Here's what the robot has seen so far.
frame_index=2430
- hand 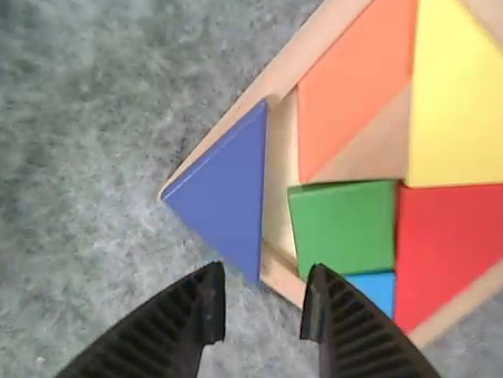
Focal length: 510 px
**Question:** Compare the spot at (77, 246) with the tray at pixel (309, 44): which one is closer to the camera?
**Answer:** the tray at pixel (309, 44)

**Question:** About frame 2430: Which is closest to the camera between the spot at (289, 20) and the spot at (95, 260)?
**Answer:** the spot at (289, 20)

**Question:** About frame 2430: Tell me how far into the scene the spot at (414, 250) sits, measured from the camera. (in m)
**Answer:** ~0.186 metres

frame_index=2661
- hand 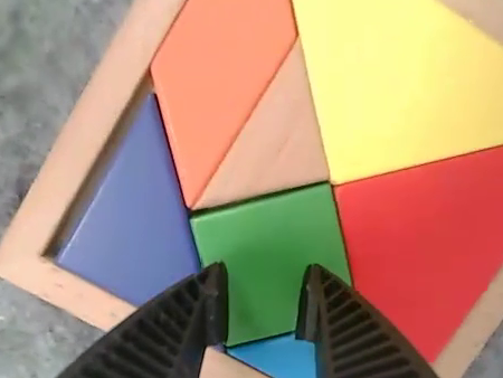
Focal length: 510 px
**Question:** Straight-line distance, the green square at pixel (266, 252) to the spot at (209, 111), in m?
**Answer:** ~0.038 metres

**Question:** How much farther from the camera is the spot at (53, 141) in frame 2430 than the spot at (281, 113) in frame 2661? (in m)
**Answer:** 0.056 metres

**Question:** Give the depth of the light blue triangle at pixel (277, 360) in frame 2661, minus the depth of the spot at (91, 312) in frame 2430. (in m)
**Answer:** -0.074 metres

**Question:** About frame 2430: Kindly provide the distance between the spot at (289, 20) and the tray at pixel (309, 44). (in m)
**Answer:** ~0.011 metres

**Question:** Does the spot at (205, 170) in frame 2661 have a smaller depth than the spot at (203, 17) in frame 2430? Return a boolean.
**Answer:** true

